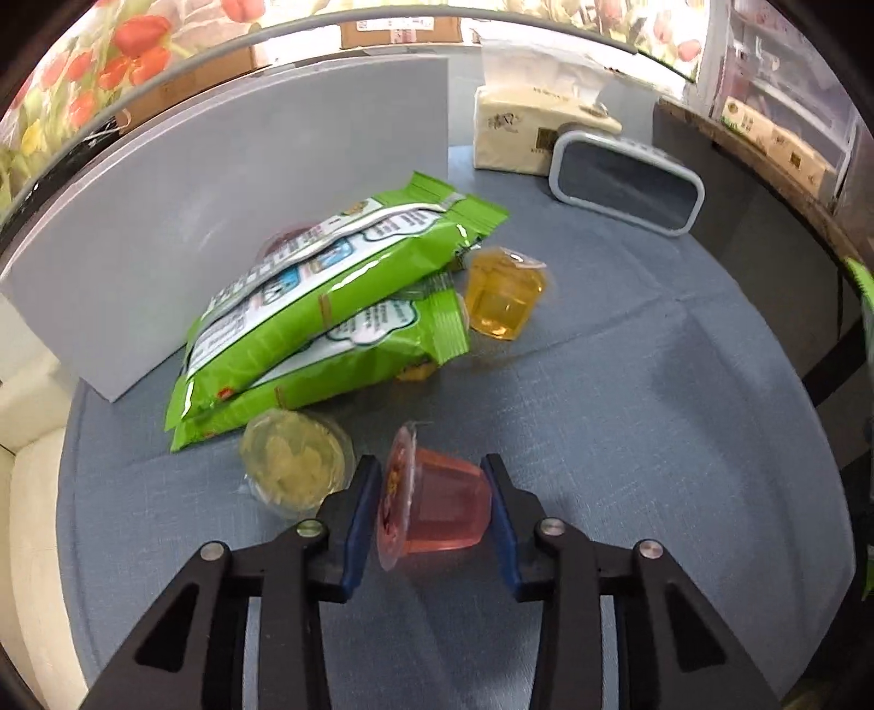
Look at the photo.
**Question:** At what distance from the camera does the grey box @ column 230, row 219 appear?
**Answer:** 138mm

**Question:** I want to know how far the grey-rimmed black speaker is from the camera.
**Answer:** 210mm

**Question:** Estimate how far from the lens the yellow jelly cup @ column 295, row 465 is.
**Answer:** 111mm

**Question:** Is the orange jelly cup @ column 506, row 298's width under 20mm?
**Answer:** no

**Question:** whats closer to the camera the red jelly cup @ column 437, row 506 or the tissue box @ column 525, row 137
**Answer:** the red jelly cup

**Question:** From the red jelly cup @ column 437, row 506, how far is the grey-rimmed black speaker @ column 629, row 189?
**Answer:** 276mm

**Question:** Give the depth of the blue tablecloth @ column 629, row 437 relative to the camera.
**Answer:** 135mm

